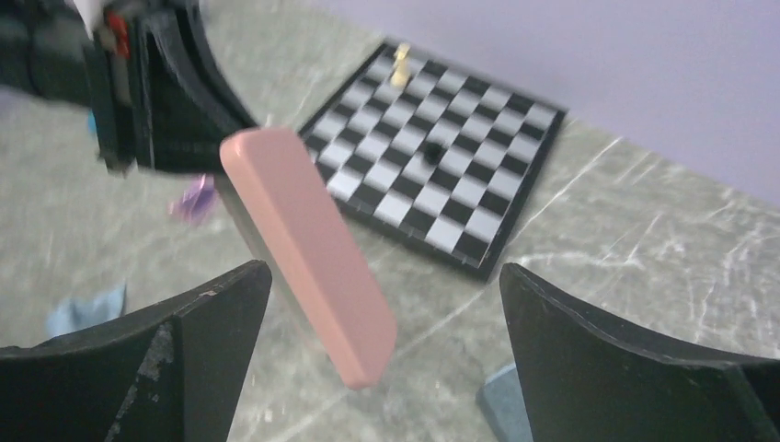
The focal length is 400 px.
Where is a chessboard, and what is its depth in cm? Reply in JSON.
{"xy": [445, 204], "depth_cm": 50.3}
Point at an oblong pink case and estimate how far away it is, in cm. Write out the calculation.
Location: (274, 177)
Edge pixels: (250, 130), (382, 373)
Size in the image = sqrt((382 - 250)^2 + (373 - 130)^2) = 277 px
True size: about 16.0 cm
Depth = focal length * true size / size in the image = 400 * 16.0 / 277 = 23.1 cm
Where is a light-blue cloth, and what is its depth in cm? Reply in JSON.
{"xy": [76, 315], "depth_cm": 40.3}
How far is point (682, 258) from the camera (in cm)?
50.0
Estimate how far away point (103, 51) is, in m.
0.202
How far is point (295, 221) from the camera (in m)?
0.220
